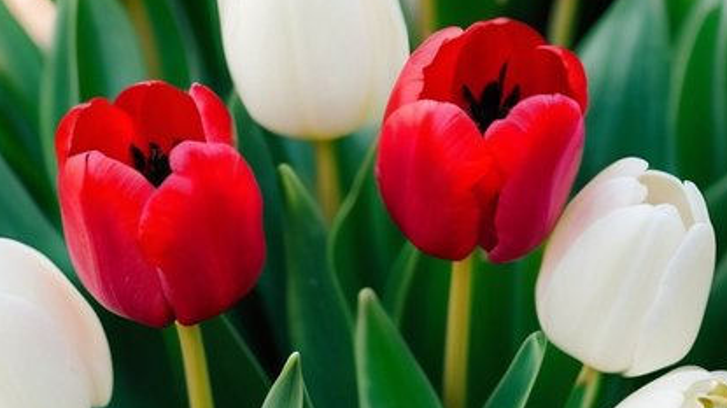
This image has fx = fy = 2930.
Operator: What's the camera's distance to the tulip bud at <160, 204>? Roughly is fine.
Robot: about 0.61 meters
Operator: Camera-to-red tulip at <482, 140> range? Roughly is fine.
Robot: about 0.62 meters
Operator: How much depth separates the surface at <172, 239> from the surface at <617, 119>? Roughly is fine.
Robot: about 0.11 meters
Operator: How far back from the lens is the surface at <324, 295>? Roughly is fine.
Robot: about 0.71 meters
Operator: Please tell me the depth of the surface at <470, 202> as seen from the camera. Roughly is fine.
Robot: about 0.62 meters
